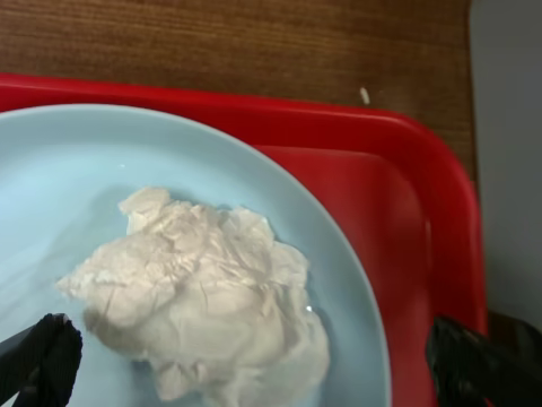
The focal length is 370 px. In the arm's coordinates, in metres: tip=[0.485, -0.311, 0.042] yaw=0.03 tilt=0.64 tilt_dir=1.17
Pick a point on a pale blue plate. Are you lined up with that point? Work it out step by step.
Pale blue plate: at (12, 182)
Going straight down, the gripper lands at: (235, 323)
Gap right in the picture ≈ -0.069 m
Gap up in the picture ≈ 0.042 m
Picture right, in the arm's axes = (cos(yaw), sin(yaw)) = (cos(0.03), sin(0.03)) = (1.000, 0.030)
Picture up, in the arm's axes = (-sin(yaw), cos(yaw)) = (-0.030, 1.000)
Move = gap right × picture right + gap up × picture up = -0.069 × (1.000, 0.030) + 0.042 × (-0.030, 1.000) = (-0.070, 0.040) m
New position = tip + move = (0.485, -0.311) + (-0.070, 0.040) = (0.415, -0.271) m
Length of the move = √((-0.070)² + 0.040²) = 0.081 m
Lined up (within 0.02 m)? 0.081 ≥ 0.02, so no
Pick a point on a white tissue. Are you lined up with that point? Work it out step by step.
White tissue: at (191, 287)
Going straight down, the gripper lands at: (235, 323)
Gap right in the picture ≈ -0.014 m
Gap up in the picture ≈ 0.010 m
Picture right, in the arm's axes = (cos(yaw), sin(yaw)) = (cos(0.03), sin(0.03)) = (1.000, 0.030)
Picture up, in the arm's axes = (-sin(yaw), cos(yaw)) = (-0.030, 1.000)
Move = gap right × picture right + gap up × picture up = -0.014 × (1.000, 0.030) + 0.010 × (-0.030, 1.000) = (-0.014, 0.010) m
New position = tip + move = (0.485, -0.311) + (-0.014, 0.010) = (0.471, -0.301) m
Length of the move = √((-0.014)² + 0.010²) = 0.017 m
Lined up (within 0.02 m)? 0.017 < 0.02, so yes
